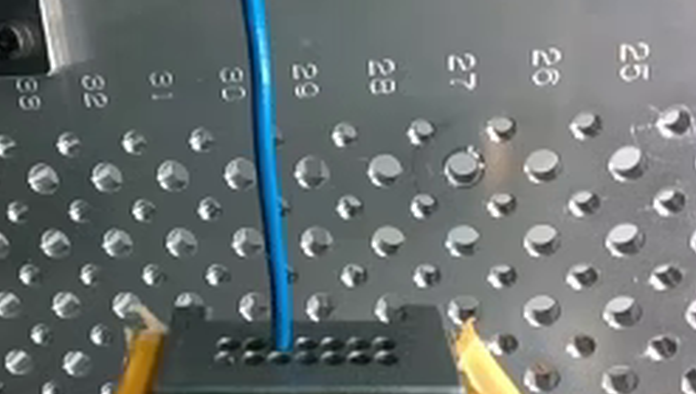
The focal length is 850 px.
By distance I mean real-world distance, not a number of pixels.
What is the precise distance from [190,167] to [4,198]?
0.196ft

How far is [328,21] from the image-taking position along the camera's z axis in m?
0.218

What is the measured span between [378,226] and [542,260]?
44 mm

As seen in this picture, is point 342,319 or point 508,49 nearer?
point 508,49

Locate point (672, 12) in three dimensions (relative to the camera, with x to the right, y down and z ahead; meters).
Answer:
(0.075, -0.043, 0.206)

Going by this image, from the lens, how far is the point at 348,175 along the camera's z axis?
0.229 m

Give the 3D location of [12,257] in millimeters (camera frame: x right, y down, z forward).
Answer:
(-102, 18, 252)

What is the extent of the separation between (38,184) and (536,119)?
0.141 metres

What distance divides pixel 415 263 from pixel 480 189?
2.7cm

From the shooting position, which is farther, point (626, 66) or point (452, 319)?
point (452, 319)

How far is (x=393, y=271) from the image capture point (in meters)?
0.235

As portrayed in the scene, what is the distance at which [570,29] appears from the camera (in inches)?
8.28

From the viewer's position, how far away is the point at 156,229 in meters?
0.242

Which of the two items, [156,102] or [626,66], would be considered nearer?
[626,66]

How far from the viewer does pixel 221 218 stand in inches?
9.37

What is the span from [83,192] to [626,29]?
0.151 meters

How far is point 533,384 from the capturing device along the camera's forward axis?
0.239 meters

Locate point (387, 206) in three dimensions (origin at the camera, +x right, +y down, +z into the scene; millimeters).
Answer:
(11, 3, 230)

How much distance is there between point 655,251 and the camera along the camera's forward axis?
0.729 feet

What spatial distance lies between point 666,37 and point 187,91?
120 millimetres

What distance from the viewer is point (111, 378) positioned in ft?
0.850
